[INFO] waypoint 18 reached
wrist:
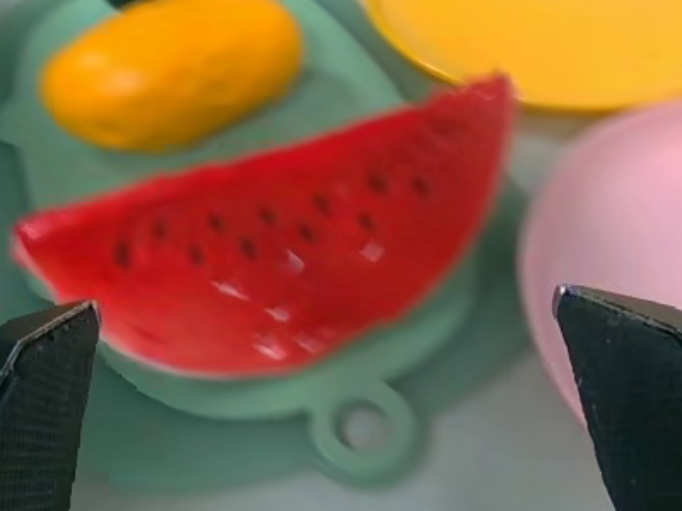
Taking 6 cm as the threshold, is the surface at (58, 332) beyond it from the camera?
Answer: Yes.
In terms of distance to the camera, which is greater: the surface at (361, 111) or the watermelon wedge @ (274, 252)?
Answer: Looks like the surface at (361, 111).
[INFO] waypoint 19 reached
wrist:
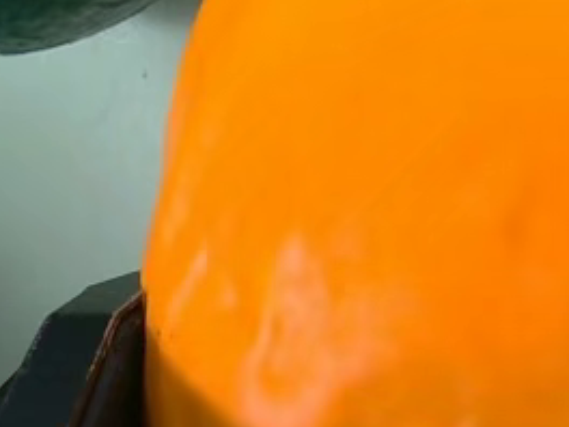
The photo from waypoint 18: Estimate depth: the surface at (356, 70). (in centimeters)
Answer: Around 34.0 cm.
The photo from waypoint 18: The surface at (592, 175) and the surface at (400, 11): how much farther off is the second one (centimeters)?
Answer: The gap is 7.9 cm.
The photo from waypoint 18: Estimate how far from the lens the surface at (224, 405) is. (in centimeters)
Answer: Its depth is about 23.6 cm.
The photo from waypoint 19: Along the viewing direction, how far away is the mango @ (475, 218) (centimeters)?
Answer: It's about 6.1 cm away.
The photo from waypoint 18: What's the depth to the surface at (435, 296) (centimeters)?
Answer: Maybe 26.2 cm.
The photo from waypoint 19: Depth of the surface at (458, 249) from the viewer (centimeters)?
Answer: 6.1 cm, roughly.
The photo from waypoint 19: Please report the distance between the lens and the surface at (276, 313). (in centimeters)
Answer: 6.5 cm, roughly.
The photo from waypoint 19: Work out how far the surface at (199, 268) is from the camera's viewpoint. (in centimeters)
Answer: 7.0 cm or so.
